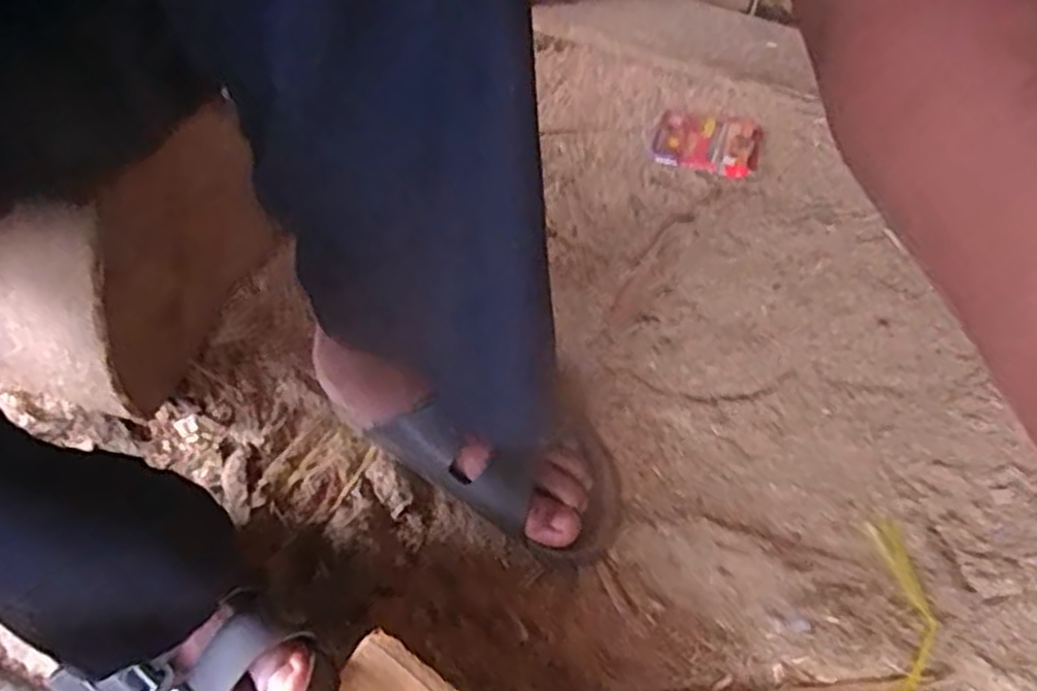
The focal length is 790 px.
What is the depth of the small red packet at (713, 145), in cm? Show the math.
Edge pixels: (652, 134), (761, 153)
True span ≈ 10.6 cm
Span in pixels = √((761 − 652)² + (153 − 134)²) = 111 px
Distance from the camera = focal length × true span ÷ span in pixels = 790 × 10.6 ÷ 111 = 75.4 cm
